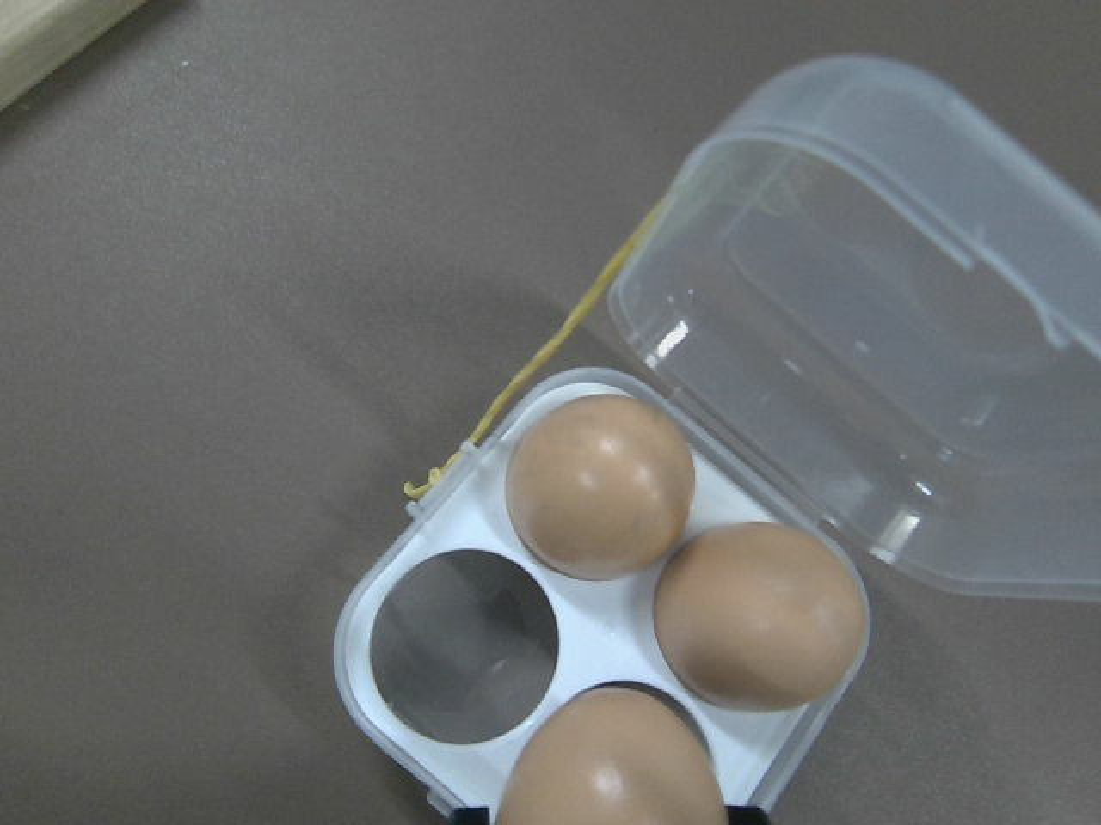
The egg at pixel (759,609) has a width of 4.6 cm.
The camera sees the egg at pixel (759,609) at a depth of 16.6 cm.
